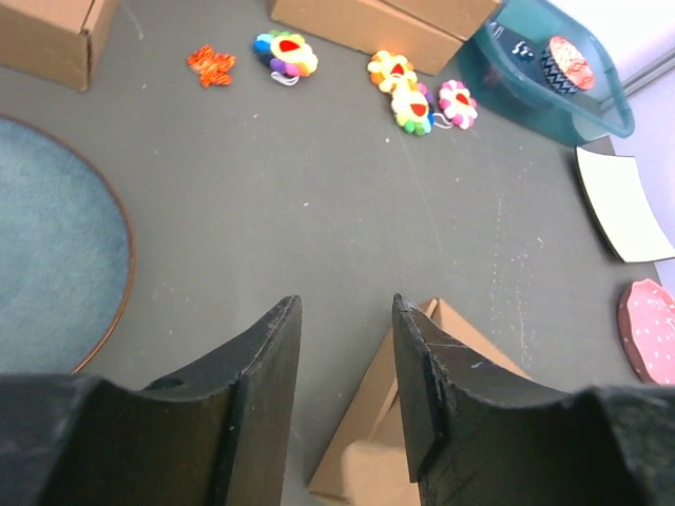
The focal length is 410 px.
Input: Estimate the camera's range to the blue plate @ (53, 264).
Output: 278 mm
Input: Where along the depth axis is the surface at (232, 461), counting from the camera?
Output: 63 mm
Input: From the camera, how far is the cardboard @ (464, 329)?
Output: 377 mm
